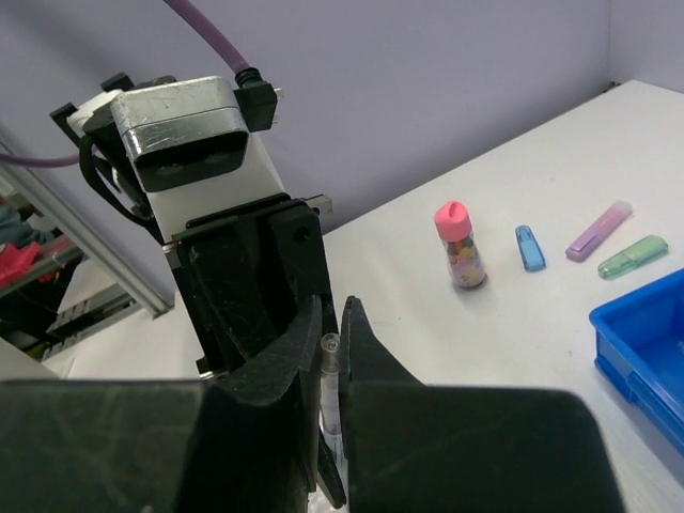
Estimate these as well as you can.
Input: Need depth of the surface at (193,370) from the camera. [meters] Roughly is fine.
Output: Roughly 0.67 m from the viewpoint.
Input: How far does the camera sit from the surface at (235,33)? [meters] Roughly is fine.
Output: About 0.61 m.
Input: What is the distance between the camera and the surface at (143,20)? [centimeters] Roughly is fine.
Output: Its depth is about 57 cm.
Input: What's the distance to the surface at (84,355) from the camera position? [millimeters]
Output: That's 814 mm.
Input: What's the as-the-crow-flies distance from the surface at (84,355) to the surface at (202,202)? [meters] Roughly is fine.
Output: They're about 0.81 m apart.
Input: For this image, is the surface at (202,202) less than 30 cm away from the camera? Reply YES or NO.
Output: YES
